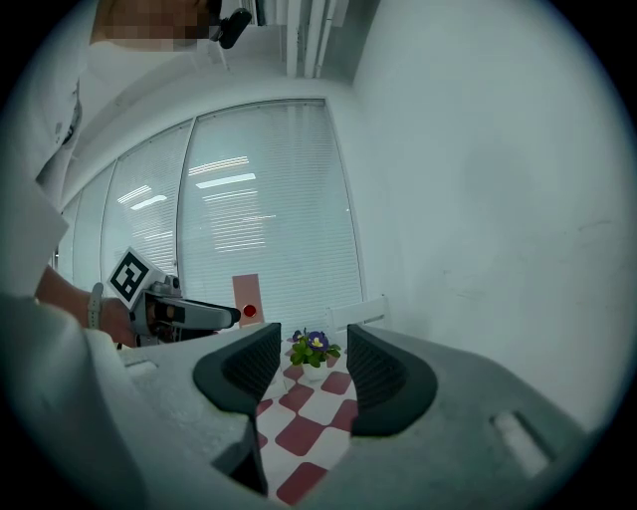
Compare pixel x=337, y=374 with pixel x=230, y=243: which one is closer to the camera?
pixel x=337, y=374

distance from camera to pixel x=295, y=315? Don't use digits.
seventy-eight centimetres

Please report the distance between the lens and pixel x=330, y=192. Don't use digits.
eighty-five centimetres

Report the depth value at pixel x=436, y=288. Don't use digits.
fifty-eight centimetres

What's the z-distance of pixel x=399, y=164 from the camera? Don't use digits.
sixty-nine centimetres

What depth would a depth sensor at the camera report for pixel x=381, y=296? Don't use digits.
seventy-nine centimetres

